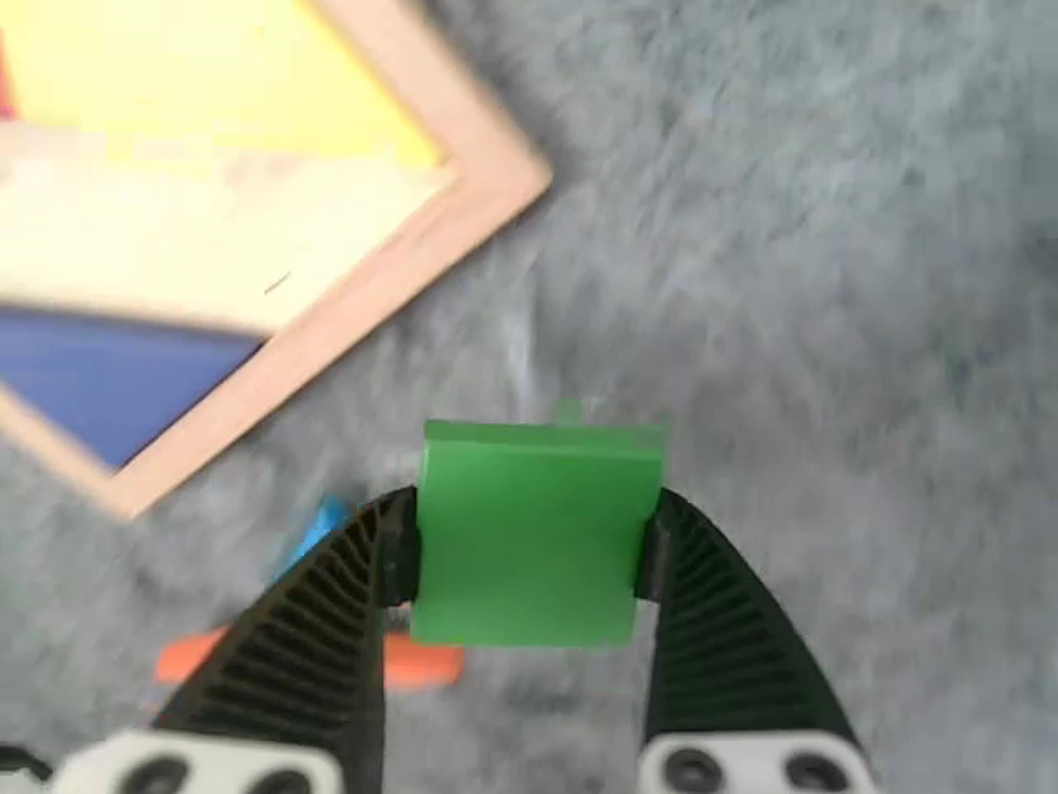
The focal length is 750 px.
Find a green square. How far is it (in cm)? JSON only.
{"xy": [529, 525], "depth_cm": 12.0}
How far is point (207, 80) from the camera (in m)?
0.125
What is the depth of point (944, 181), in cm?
13.0
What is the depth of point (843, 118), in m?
0.126
